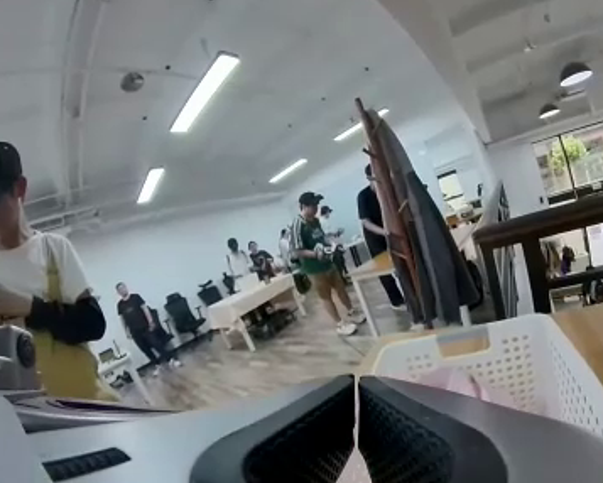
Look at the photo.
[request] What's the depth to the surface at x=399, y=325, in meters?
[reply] 2.444 meters
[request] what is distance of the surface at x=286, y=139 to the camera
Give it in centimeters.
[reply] 577.2 centimeters
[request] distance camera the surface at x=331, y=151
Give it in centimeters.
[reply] 563.7 centimeters
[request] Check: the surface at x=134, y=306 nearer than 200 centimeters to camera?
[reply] no
